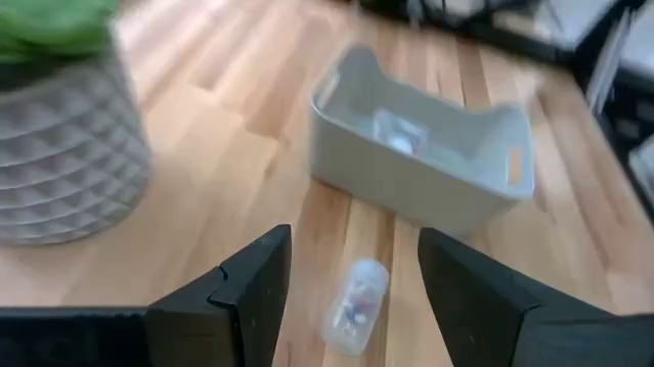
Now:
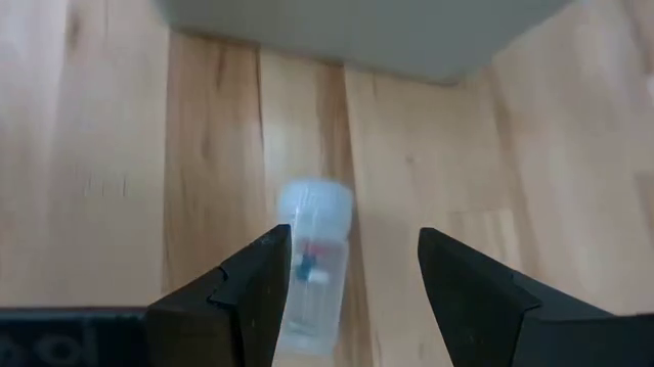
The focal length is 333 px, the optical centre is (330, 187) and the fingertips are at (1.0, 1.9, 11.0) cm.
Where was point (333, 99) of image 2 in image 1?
[386, 231]
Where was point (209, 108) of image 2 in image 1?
[320, 219]
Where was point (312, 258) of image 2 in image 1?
[358, 308]
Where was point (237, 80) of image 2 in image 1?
[338, 210]
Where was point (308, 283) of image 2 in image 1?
[353, 322]
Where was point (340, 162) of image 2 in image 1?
[384, 264]
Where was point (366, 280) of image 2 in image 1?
[388, 333]
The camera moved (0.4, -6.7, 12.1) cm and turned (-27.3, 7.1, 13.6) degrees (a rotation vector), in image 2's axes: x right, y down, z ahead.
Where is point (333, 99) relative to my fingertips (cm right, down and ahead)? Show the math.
In image 1: (386, 231)
Lens distortion: small
Without the rotation = (386, 231) rotated by (27.3, -7.1, -13.6) degrees = (335, 59)
Parallax in y = 59 - 99 = -40 px
Pixels from centre = 59 - 187 = -128 px
Depth = (focal length × move down - pixels from centre × move ahead) / parallax = (333 × (-6.7) - (-128) × 12.1) / (-40) = (-2231.1 - (-1548.8)) / (-40) = -682.3 / (-40) = 17.1 cm
Right of the camera = (x - centre x) × depth / focal length = (333 - 330) × 17.1 / 333 = 0.2 cm
Down from the camera = (y - centre y) × depth / focal length = (99 - 187) × 17.1 / 333 = -4.5 cm
From the fingertips = (right, down, depth) - fingertips = (0.2, -4.5, 17.1) - (1.0, 1.9, 11.0) = (-0.8, -6.4, 6.1) cm
Is that point where the fingertips would close? no
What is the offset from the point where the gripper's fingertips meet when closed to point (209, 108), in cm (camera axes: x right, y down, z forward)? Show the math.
In image 1: (320, 219)
Lens distortion: small
Without the rotation = (320, 219) rotated by (27.3, -7.1, -13.6) degrees = (264, 62)
Parallax in x = 264 - 209 = 55 px
Pixels from centre = 264 - 330 = -66 px
Depth = (focal length × move right - pixels from centre × move ahead) / parallax = (333 × 0.4 - (-66) × 12.1) / 55 = (133.2 - (-798.6)) / 55 = 931.8 / 55 = 16.9 cm
Right of the camera = (x - centre x) × depth / focal length = (209 - 330) × 16.9 / 333 = -6.1 cm
Down from the camera = (y - centre y) × depth / focal length = (108 - 187) × 16.9 / 333 = -4.0 cm
From the fingertips = (right, down, depth) - fingertips = (-6.1, -4.0, 16.9) - (1.0, 1.9, 11.0) = (-7.1, -5.9, 5.9) cm
Is that point where the fingertips would close? no
